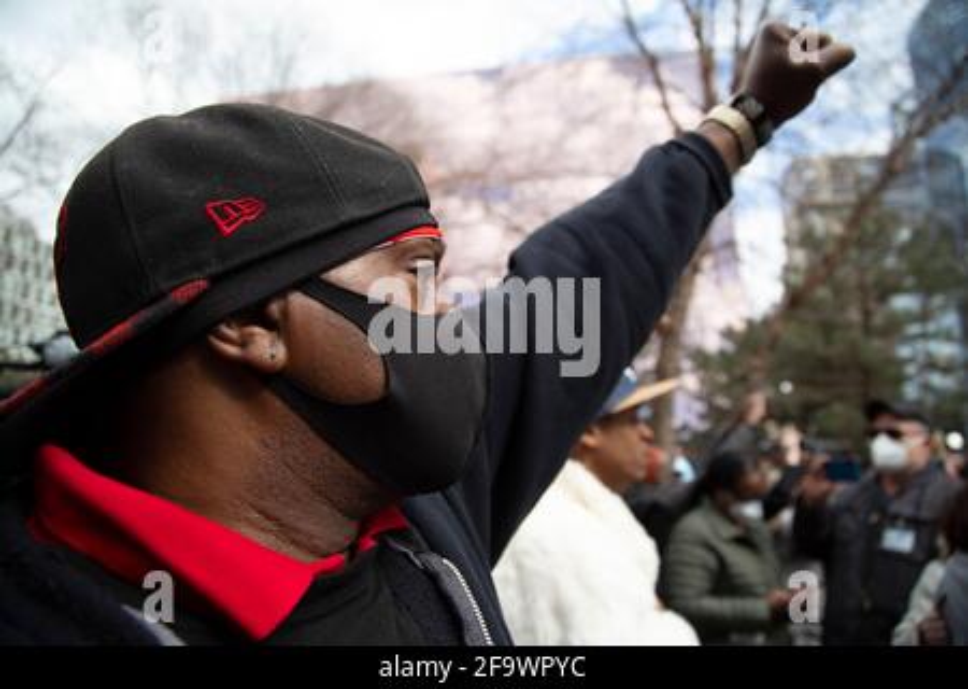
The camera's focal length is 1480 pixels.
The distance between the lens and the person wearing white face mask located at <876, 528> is 4.86 meters.
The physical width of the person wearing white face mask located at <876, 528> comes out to 0.46 meters.
